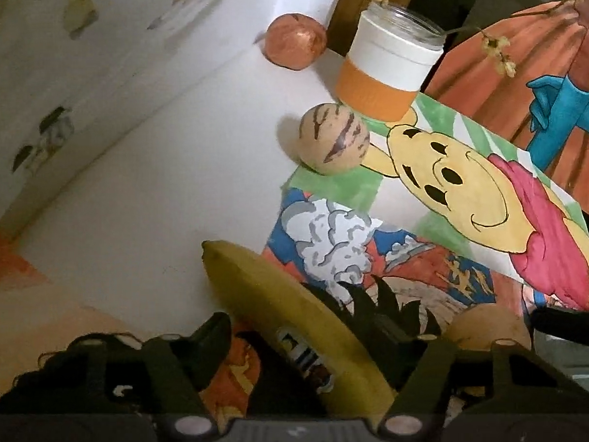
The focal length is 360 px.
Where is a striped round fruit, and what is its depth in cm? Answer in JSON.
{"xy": [333, 138], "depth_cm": 22.8}
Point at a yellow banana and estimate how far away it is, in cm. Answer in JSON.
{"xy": [290, 315], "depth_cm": 14.8}
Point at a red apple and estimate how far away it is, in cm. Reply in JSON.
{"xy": [295, 40], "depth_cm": 32.1}
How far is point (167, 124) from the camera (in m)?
0.239
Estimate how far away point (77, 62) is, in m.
0.120
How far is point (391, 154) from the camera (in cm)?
30.9
